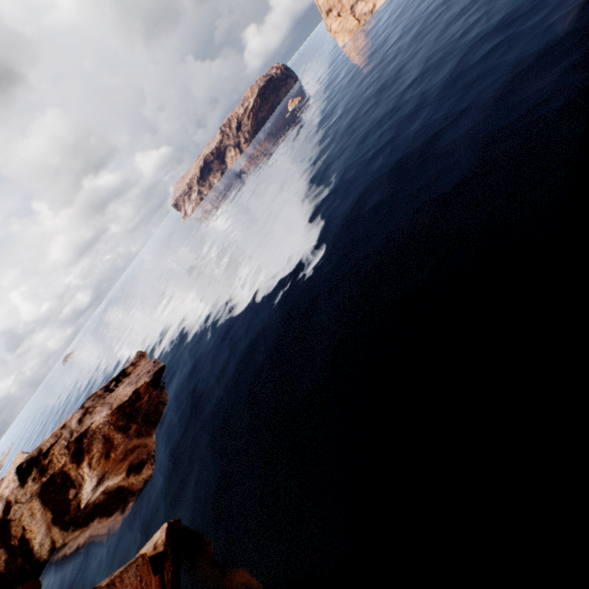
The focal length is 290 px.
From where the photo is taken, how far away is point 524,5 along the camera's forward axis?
101 feet

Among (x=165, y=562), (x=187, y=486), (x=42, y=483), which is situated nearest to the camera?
(x=165, y=562)

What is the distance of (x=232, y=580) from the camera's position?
58.8 feet

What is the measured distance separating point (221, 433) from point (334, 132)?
52.8 meters

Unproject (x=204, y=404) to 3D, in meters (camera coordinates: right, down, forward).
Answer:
(-9.97, 12.22, 32.72)

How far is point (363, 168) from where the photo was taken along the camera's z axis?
37000 mm

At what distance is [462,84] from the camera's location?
31.0 m

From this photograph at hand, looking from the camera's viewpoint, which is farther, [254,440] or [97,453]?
[97,453]

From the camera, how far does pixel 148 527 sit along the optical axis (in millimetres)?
27328

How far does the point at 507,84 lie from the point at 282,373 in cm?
3182

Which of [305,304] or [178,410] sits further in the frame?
[178,410]

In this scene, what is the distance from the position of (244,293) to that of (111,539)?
30875 mm

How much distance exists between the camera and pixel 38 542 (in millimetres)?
40031

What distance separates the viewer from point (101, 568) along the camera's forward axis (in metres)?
29.3

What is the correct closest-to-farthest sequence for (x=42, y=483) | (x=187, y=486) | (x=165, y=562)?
(x=165, y=562)
(x=187, y=486)
(x=42, y=483)

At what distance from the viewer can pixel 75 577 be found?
1257 inches

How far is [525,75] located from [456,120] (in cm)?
549

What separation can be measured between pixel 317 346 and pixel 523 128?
2216 centimetres

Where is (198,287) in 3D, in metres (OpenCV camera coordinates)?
(-20.81, -1.49, 63.72)

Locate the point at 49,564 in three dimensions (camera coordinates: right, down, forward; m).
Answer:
(-32.48, 35.77, 39.00)

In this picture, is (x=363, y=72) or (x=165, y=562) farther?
(x=363, y=72)

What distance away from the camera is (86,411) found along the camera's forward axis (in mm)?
46844

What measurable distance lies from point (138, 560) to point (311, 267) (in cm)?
2672
